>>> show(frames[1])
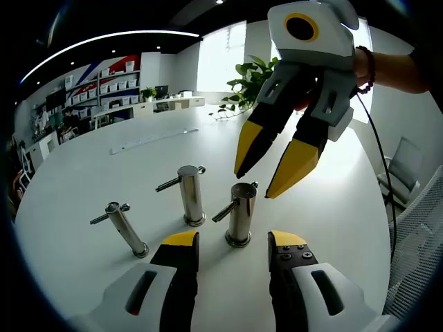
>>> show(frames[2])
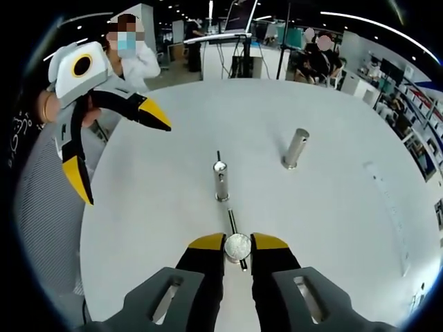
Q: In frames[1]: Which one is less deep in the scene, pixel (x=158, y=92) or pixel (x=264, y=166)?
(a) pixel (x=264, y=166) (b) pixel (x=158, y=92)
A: (a)
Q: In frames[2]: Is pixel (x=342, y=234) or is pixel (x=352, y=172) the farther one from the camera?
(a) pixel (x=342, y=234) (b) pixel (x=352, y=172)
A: (b)
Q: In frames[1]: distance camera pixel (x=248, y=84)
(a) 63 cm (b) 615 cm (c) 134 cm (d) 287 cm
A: (a)
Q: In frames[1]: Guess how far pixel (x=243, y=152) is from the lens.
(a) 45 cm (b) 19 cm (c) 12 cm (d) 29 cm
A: (c)
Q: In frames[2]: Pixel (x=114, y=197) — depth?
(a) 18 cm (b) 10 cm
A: (a)
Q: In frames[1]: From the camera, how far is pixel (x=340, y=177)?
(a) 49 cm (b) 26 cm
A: (b)
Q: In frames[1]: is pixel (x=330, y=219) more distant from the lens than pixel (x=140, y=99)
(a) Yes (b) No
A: (b)
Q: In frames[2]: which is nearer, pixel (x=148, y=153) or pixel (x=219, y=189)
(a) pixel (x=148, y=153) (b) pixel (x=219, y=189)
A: (b)
